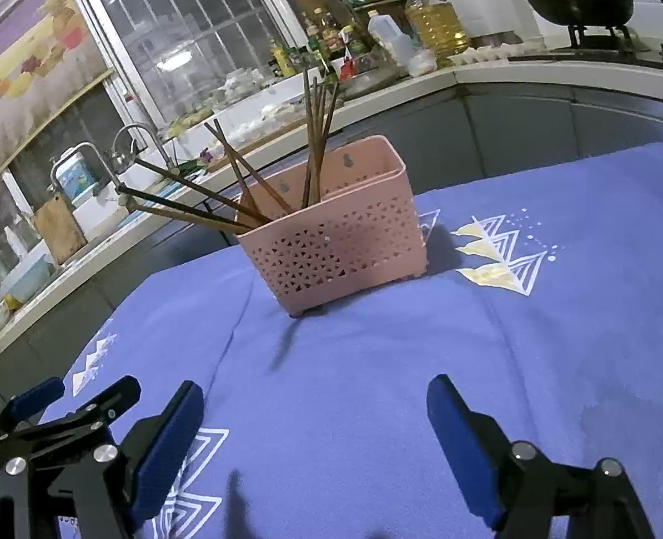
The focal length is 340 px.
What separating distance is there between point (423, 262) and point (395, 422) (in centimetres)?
16.0

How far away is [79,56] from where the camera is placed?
91.0 cm

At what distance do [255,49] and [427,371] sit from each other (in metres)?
1.541

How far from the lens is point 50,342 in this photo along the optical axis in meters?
0.762

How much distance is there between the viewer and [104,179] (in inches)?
44.03

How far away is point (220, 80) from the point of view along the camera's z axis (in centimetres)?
127.6

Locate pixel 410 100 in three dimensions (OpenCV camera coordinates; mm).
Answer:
(208, -441, 799)

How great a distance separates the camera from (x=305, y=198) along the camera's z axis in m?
0.343

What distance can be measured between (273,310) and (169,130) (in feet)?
3.608

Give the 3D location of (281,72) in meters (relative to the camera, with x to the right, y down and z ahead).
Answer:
(-0.186, -0.779, 1.179)

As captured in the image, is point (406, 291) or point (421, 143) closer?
point (406, 291)

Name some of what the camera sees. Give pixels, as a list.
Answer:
- chopsticks (174, 204)

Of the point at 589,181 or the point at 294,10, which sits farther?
the point at 294,10

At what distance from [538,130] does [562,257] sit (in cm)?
55.4

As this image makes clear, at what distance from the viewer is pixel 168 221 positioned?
2.475ft

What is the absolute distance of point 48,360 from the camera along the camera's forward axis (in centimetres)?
77.6

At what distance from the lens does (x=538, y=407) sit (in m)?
0.173

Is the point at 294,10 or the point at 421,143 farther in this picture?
the point at 294,10
